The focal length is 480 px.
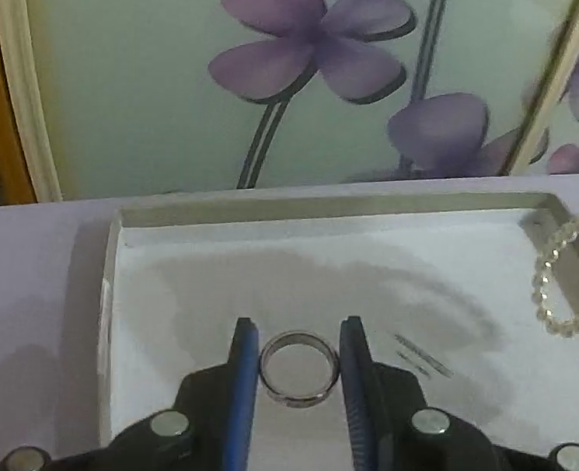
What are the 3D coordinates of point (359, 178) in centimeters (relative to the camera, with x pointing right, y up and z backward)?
(11.7, 9.5, -78.8)

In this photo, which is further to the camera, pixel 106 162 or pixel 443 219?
pixel 106 162

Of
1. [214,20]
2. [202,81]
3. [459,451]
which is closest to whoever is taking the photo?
[459,451]

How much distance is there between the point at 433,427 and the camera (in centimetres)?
7.4

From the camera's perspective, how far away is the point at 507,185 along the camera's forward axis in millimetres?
349

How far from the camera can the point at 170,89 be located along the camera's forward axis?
1.946 feet

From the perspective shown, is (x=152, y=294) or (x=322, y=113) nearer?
(x=152, y=294)

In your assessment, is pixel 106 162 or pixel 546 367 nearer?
pixel 546 367

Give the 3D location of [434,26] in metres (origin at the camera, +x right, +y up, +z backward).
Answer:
(0.203, 0.292, -0.600)

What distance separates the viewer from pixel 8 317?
0.219 meters

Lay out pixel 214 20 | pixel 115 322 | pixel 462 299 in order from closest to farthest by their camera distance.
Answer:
pixel 115 322 → pixel 462 299 → pixel 214 20

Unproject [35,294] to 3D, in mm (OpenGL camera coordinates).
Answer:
(-138, -33, -232)

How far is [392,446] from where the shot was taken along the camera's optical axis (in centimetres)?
7.4

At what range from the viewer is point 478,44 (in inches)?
24.99

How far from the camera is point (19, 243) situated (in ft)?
0.831

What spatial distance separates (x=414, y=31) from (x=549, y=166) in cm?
54.0

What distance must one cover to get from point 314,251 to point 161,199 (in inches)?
3.64

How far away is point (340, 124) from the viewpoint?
696 mm

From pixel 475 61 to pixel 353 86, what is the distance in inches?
7.89

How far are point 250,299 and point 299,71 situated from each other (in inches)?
17.64

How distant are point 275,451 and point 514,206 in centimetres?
23.2

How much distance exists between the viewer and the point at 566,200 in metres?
0.349

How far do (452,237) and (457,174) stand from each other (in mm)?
584
